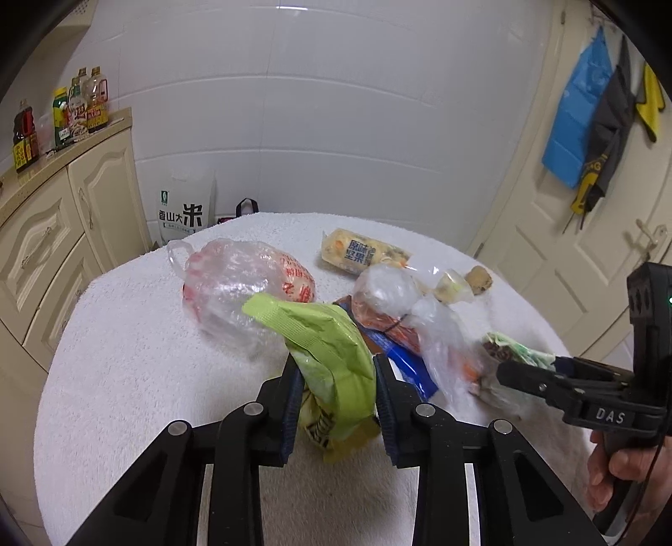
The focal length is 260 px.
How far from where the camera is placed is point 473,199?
91.2 centimetres

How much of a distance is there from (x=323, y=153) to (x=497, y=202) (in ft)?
2.400

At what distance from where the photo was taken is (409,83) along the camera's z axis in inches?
25.94

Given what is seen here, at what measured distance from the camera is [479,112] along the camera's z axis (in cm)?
69.1

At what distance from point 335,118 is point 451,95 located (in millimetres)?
426

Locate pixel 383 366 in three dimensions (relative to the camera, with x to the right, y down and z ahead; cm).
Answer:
(1.9, 3.2, 10.0)

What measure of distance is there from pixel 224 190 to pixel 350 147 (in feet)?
1.660

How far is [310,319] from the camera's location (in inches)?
3.81

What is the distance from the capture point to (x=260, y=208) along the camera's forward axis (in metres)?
0.961

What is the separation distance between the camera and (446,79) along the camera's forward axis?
2.070ft

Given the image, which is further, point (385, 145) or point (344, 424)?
point (385, 145)

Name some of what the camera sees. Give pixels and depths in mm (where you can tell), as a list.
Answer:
- white round table [126,357]
- nut snack bag [361,252]
- light green wrapper [328,336]: 96 mm
- blue packet [403,366]
- door [588,235]
- rice sack [183,214]

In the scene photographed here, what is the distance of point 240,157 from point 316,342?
0.951 meters

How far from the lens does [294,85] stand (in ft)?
2.211

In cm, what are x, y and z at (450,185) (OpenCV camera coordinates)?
(43.5, -38.9, 88.4)

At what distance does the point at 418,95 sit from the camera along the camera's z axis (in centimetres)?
68.5

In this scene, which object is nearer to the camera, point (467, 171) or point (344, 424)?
point (344, 424)
